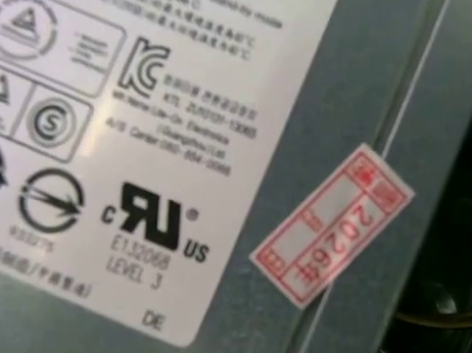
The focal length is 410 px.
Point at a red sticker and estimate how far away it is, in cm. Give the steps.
Pixel: (335, 223)
Endpoints: (275, 284), (391, 168)
Span in the image = √((391 - 275)² + (284 - 168)²) = 164 px
Physical span ≈ 1.5 cm
Depth = focal length · physical span / span in the image = 410 · 1.5 / 164 = 3.8 cm
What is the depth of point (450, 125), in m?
0.038
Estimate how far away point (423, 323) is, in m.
0.135
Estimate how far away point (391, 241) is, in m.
0.037
